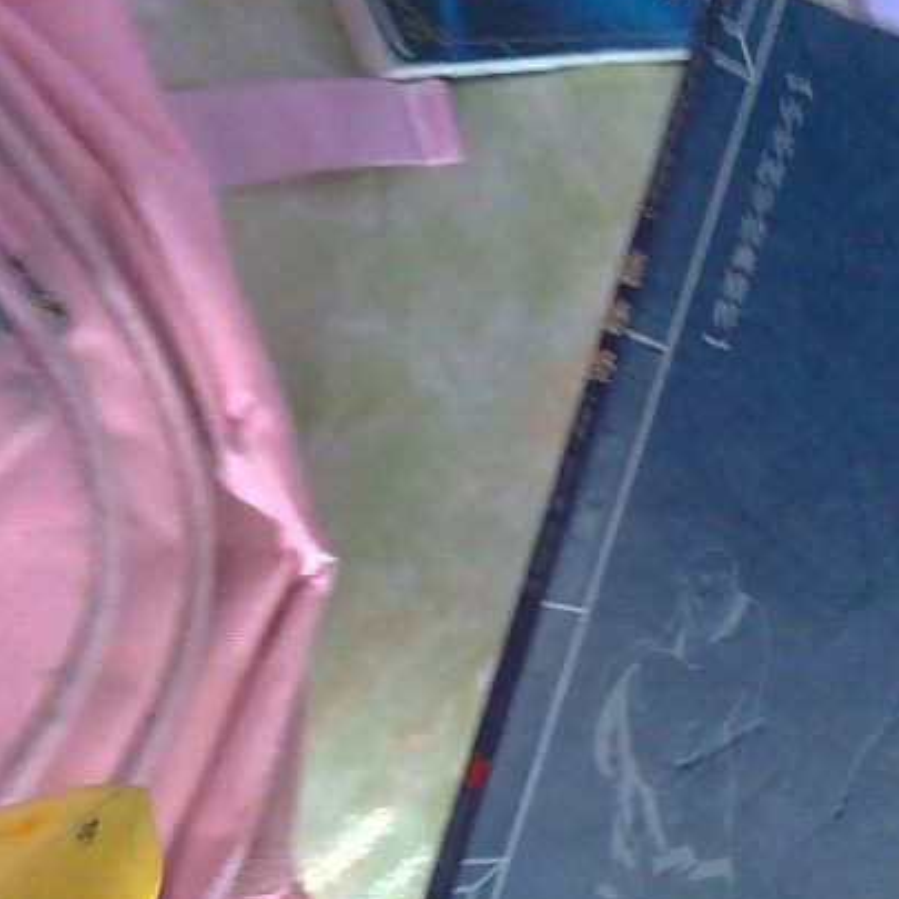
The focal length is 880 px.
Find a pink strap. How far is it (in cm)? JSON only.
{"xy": [269, 132], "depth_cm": 24.8}
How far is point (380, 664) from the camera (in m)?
0.265
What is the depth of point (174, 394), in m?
0.162
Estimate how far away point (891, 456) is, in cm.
16.3
